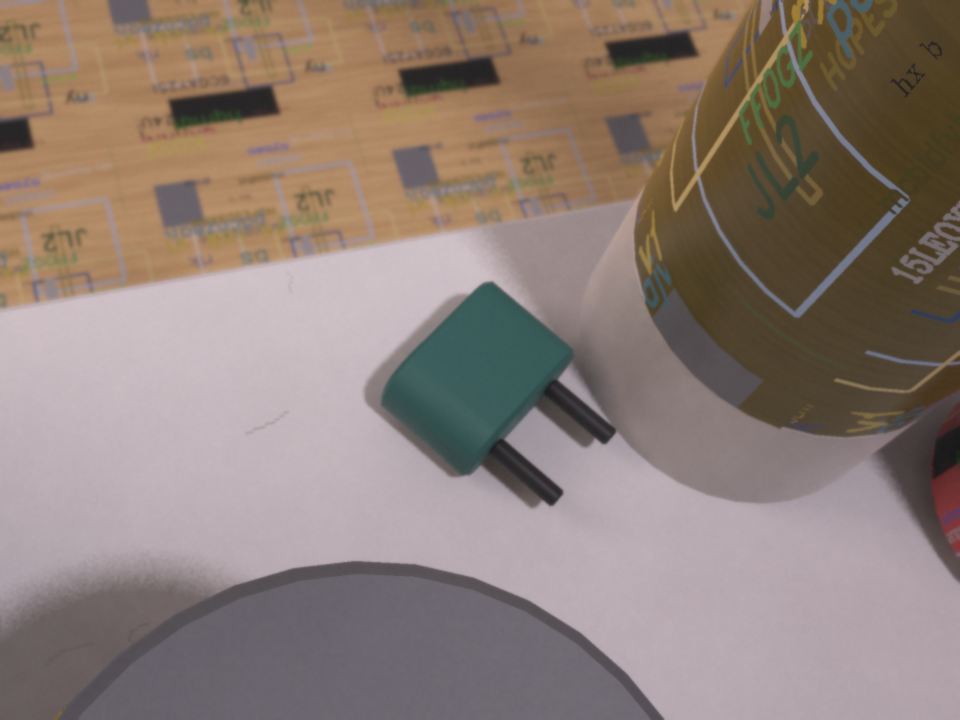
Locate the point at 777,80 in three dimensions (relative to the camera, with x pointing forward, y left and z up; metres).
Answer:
(0.202, -0.046, 0.043)

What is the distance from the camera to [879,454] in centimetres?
30.4

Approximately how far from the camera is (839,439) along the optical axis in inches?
10.13

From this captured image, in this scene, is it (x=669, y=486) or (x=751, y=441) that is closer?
(x=751, y=441)

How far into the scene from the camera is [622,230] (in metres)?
0.279

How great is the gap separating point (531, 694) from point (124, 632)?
0.137 metres

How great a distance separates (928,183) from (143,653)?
12.3 cm

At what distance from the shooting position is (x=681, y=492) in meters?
0.290

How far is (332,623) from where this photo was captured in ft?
0.453

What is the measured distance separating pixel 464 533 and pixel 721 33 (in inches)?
40.58

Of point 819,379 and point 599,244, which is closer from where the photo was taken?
point 819,379

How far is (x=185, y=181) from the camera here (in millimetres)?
1040

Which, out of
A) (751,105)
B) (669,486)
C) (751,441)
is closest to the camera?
(751,105)

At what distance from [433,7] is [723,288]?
0.981 metres

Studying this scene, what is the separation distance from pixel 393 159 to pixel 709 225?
878 millimetres

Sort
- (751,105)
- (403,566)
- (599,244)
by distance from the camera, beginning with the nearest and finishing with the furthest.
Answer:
(403,566) → (751,105) → (599,244)

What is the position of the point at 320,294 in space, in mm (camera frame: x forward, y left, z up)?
(292, 35, 15)

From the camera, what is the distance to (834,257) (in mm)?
208

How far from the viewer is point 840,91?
18.8 cm

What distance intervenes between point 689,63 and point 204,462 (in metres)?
1.004

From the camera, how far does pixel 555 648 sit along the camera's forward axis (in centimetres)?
14.2

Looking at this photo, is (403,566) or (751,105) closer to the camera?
(403,566)

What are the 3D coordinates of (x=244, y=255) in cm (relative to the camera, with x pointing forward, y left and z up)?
(102.4, 18.4, 8.2)
